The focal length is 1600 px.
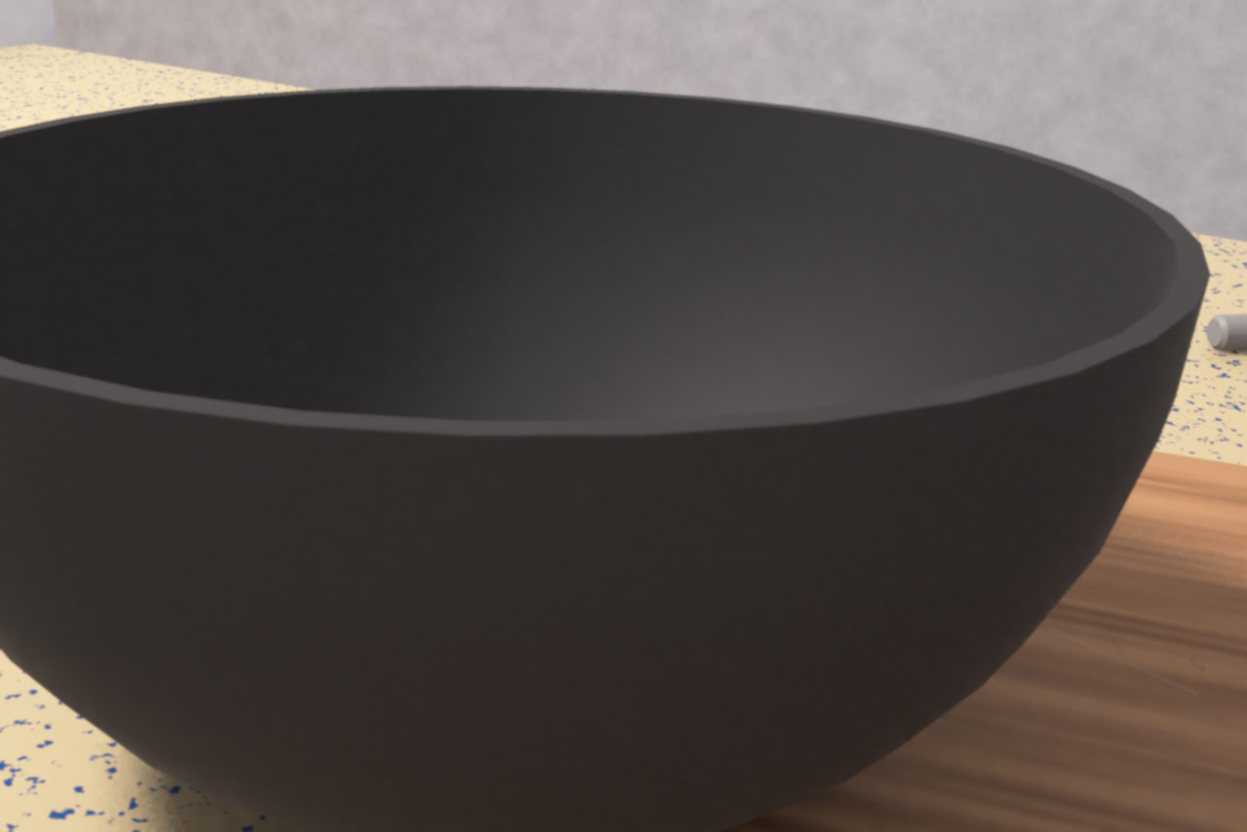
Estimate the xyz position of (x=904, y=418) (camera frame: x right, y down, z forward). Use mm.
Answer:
(22, 0, 127)

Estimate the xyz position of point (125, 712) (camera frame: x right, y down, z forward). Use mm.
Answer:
(-46, 27, 148)

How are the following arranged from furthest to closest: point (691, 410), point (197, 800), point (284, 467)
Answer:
point (691, 410) → point (197, 800) → point (284, 467)

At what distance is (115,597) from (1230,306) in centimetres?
33.6

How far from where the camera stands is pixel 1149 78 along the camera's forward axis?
3.463 meters

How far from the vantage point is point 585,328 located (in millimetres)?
265

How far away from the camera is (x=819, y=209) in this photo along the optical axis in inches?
9.95

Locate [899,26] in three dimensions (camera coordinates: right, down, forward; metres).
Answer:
(0.614, -0.865, 3.560)

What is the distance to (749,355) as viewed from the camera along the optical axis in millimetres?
257

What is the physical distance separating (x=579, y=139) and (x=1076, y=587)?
108mm

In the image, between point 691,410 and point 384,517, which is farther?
point 691,410

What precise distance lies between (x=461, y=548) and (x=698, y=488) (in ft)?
0.062

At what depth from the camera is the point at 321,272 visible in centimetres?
25.7

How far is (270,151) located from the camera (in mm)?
250

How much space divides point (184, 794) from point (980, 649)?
0.099m

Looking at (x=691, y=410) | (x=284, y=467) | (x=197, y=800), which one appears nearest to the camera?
(x=284, y=467)

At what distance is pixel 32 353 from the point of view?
0.712 feet

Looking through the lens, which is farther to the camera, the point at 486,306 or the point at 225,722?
the point at 486,306

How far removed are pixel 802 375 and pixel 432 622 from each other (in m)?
0.134

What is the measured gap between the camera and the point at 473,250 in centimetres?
26.6

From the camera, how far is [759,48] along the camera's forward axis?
3.654 metres

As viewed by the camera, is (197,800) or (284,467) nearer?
(284,467)

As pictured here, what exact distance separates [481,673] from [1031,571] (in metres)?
0.053
